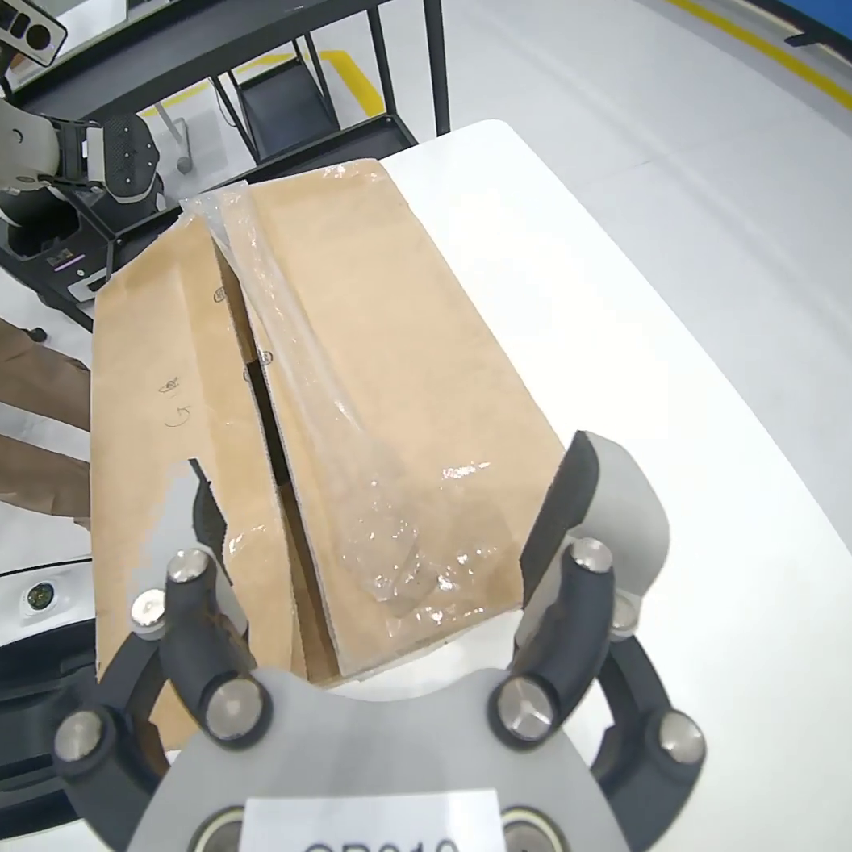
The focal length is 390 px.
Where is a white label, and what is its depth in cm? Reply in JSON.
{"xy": [461, 820], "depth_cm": 5.0}
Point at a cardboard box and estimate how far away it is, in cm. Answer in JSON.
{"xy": [469, 453], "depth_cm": 18.0}
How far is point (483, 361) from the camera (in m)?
0.202
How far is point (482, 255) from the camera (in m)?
0.441
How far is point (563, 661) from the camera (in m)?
0.063
